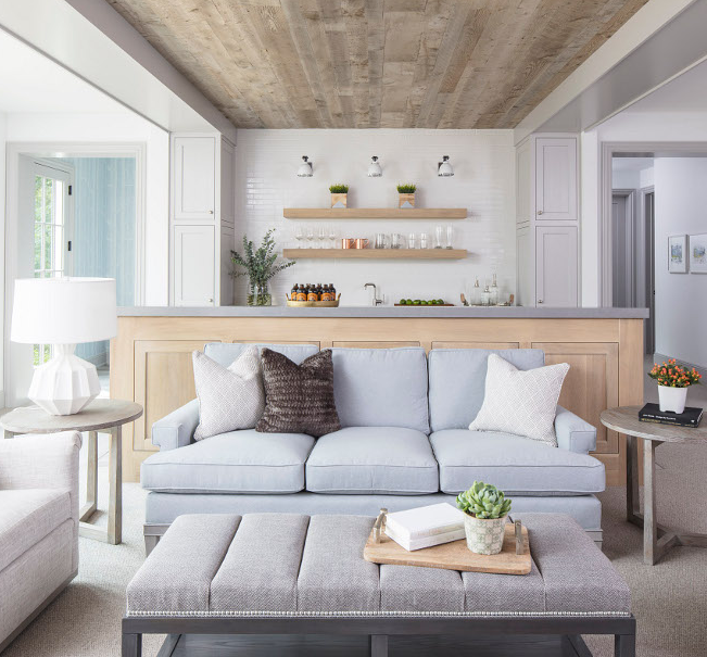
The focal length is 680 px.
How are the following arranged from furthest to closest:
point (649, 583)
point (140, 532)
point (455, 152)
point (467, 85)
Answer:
point (455, 152) > point (467, 85) > point (140, 532) > point (649, 583)

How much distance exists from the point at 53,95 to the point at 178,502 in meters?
4.36

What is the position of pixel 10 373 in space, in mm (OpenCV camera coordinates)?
(-3232, 420, 6403)

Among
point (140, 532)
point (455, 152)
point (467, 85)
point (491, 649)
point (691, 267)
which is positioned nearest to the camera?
point (491, 649)

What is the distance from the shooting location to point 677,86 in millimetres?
5439

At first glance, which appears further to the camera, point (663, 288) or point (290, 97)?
point (663, 288)

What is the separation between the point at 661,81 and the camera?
4.38 meters

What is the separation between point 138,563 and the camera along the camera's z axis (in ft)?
9.64

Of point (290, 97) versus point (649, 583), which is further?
point (290, 97)

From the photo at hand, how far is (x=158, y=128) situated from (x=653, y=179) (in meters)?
7.04

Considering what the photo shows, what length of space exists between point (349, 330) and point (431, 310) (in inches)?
20.1

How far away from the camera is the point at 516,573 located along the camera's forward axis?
73.2 inches

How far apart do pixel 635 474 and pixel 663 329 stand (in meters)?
6.70

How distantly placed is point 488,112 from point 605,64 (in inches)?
71.2

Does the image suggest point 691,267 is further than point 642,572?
Yes

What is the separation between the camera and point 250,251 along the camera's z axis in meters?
6.51

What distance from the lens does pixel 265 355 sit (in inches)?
134

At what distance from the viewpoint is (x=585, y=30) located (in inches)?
158

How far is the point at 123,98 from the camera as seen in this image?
16.1 feet

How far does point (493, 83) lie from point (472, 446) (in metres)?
3.14

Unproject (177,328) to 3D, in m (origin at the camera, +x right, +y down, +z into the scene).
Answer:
(-1.06, 0.00, 4.10)

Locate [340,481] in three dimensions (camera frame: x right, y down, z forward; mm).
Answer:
(-55, 648, 2878)

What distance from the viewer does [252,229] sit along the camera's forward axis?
6.70 metres
